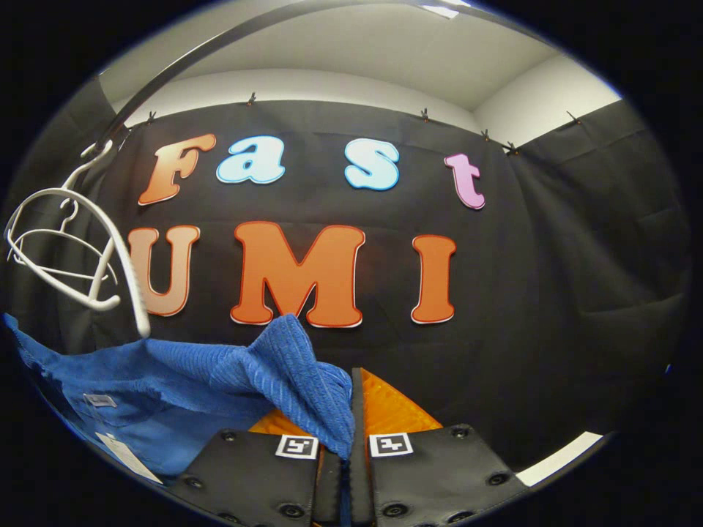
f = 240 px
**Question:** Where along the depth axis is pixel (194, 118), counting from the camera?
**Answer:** Approx. 67.8 centimeters.

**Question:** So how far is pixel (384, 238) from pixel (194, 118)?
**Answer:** Approx. 103.3 centimeters.

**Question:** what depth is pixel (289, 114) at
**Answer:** Approx. 75.5 centimeters.

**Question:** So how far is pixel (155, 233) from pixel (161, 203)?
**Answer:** Approx. 12.5 centimeters.

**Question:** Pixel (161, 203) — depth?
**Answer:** Approx. 59.0 centimeters.

